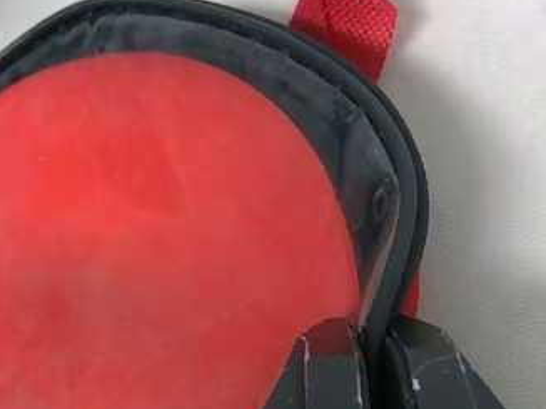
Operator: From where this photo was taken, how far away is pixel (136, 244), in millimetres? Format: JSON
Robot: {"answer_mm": 132}
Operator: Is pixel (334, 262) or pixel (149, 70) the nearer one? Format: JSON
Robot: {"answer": "pixel (334, 262)"}
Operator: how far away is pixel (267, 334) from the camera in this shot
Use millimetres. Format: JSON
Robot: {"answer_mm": 109}
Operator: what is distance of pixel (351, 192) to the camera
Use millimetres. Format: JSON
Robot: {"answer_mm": 112}
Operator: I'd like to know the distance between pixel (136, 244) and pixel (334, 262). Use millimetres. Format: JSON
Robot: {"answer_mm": 45}
